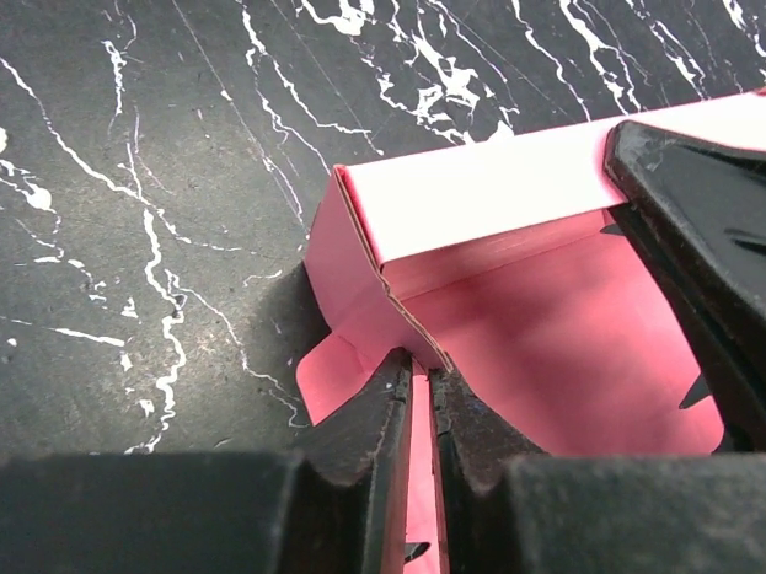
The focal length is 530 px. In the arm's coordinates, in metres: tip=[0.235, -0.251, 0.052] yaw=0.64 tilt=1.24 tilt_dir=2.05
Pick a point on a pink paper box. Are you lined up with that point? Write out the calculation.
Pink paper box: pixel (469, 269)
Where the gripper would land, going straight down: (373, 384)
Gap right in the image ≈ 0.035 m
Gap up in the image ≈ 0.045 m
Image right, in the arm's axes = (cos(yaw), sin(yaw)) = (cos(0.64), sin(0.64)) = (0.802, 0.597)
Image up, in the arm's axes = (-sin(yaw), cos(yaw)) = (-0.597, 0.802)
Move = gap right * image right + gap up * image up = 0.035 * (0.802, 0.597) + 0.045 * (-0.597, 0.802) = (0.001, 0.057) m
Goal = tip + move = (0.235, -0.251) + (0.001, 0.057) = (0.236, -0.194) m
Distance to move = sqrt(0.001^2 + 0.057^2) = 0.057 m
Lined up (within 0.02 m)? 0.057 >= 0.02, so no
